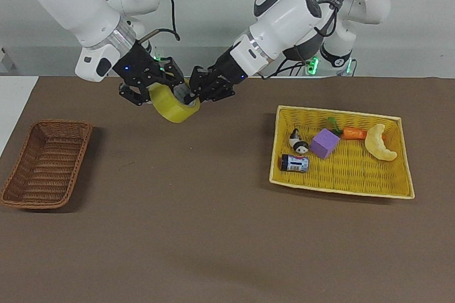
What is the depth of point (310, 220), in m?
0.918
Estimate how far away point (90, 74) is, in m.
0.571
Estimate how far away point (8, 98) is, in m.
1.167
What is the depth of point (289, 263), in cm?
84.7
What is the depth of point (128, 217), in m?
0.916
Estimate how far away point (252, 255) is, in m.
0.858
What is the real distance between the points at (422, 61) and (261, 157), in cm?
157.1
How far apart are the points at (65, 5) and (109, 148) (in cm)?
60.9
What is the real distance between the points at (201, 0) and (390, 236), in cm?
137.6
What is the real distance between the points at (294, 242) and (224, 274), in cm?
20.5
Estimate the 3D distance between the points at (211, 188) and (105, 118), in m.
0.453
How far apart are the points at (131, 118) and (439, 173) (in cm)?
100.6
